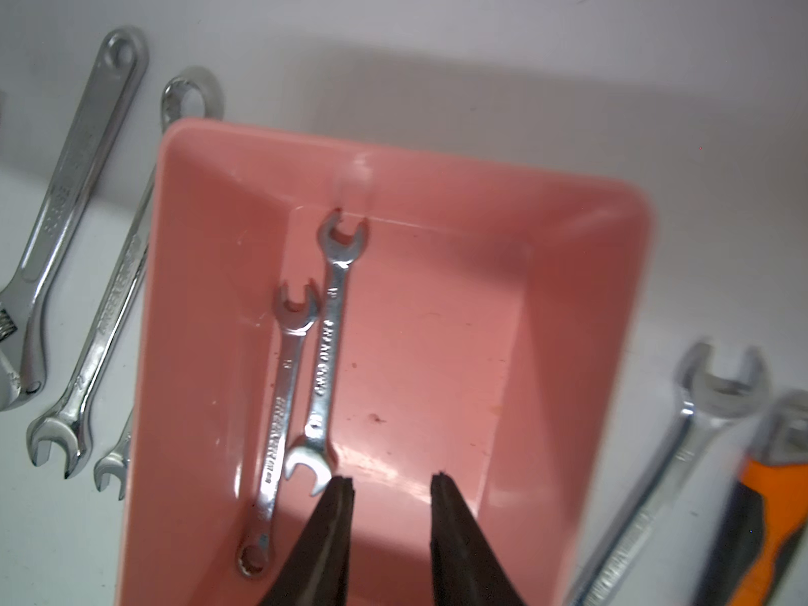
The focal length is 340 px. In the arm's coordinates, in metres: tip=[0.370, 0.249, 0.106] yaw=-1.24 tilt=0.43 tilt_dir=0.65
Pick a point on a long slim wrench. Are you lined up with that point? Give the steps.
Long slim wrench: at (2, 324)
Spot straight below the gripper: (407, 385)
Offset right in the image ≈ -0.264 m
Offset up in the image ≈ 0.027 m
Image right, in the arm's axes = (cos(yaw), sin(yaw)) = (cos(-1.24), sin(-1.24)) = (0.325, -0.946)
Image up, in the arm's axes = (-sin(yaw), cos(yaw)) = (0.946, 0.325)
Move = offset right × image right + offset up × image up = -0.264 × (0.325, -0.946) + 0.027 × (0.946, 0.325) = (-0.060, 0.259) m
New position = tip + move = (0.370, 0.249) + (-0.060, 0.259) = (0.310, 0.508) m
Length of the move = √((-0.060)² + 0.259²) = 0.266 m
Lined up (within 0.02 m)? 0.266 ≥ 0.02, so no
